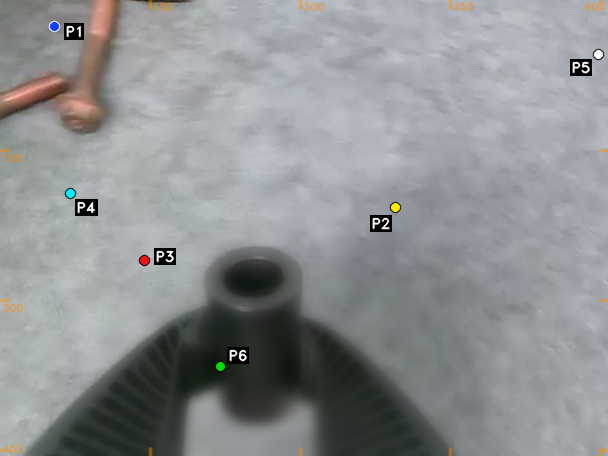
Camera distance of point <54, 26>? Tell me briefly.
The distance from the camera to point <54, 26> is 264 mm.
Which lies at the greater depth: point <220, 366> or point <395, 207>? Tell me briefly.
Comparing point <395, 207> and point <220, 366>, the more distant object is point <395, 207>.
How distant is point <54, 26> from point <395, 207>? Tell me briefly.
Point <54, 26> lies at a distance from point <395, 207> of about 183 mm.
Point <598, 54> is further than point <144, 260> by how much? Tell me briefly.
Subtracting the depth of point <144, 260> from that of point <598, 54> gives 58 mm.
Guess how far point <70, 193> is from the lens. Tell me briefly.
Measured from the camera, point <70, 193> is 236 mm away.
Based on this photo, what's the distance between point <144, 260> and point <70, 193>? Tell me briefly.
distance from point <144, 260> to point <70, 193> is roughly 45 mm
